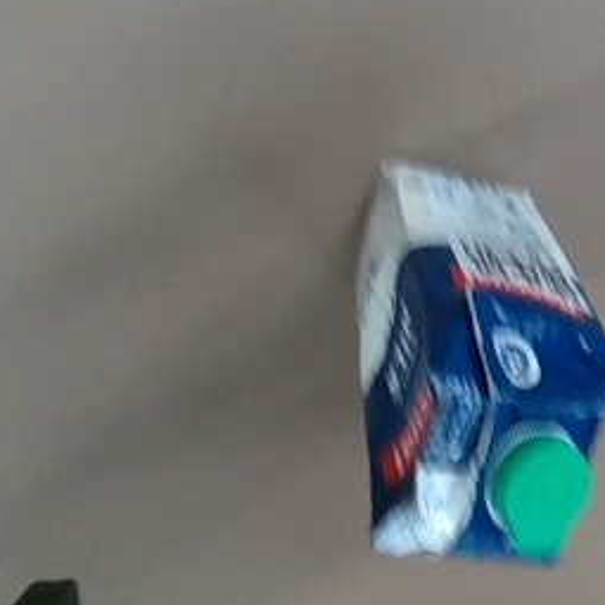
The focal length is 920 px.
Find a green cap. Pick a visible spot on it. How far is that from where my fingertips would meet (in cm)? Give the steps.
Where the fingertips would meet: pixel (353, 592), depth: about 16.4 cm
Green cap: pixel (542, 480), depth: about 27.8 cm
Ahead = object depth - fingertip depth = 27.8 - 16.4 = 11.4 cm
Right of the fingertips: about 5.0 cm
Down from the fingertips: about 0.8 cm
Total distance = sqrt(ahead^2 + right^2 + down^2) = sqrt(11.4^2 + 5.0^2 + 0.8^2) = 12.5 cm
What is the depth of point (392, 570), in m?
0.534
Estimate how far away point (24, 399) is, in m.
0.474
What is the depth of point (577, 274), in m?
0.476
